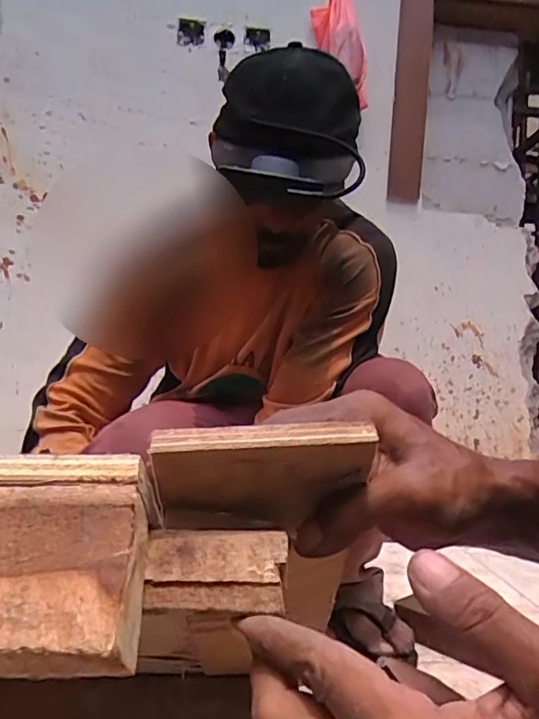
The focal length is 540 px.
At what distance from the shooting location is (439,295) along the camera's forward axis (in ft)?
5.398

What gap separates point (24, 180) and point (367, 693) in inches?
64.56

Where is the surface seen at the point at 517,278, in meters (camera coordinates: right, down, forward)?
(0.776, -0.253, 1.684)

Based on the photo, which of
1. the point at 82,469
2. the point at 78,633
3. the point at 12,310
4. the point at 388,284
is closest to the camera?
the point at 78,633

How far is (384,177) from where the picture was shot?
1600 mm

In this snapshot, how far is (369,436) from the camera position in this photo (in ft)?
0.744

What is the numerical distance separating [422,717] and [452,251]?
1.645m

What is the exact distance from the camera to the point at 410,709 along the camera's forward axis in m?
0.166

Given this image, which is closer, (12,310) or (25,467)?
(25,467)

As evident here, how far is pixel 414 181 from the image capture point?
1.664 metres

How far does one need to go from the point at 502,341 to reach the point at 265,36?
1165 mm

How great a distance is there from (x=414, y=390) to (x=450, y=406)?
41.29 inches

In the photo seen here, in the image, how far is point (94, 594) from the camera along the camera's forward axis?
180 millimetres

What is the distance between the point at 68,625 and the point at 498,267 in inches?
68.29

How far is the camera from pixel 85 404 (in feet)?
2.357

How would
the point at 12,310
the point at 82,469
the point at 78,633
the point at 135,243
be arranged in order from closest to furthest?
the point at 78,633 < the point at 82,469 < the point at 12,310 < the point at 135,243

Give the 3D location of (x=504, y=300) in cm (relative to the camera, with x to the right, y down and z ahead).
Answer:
(73.4, -18.5, 167.7)

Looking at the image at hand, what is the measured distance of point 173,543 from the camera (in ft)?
0.748

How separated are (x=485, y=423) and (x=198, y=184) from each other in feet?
3.854

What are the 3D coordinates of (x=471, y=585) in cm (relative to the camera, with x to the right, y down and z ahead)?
(7.0, 7.8, 18.6)

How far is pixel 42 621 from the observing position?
0.174 metres

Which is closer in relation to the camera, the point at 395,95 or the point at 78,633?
the point at 78,633

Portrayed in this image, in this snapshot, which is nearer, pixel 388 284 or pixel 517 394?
pixel 388 284
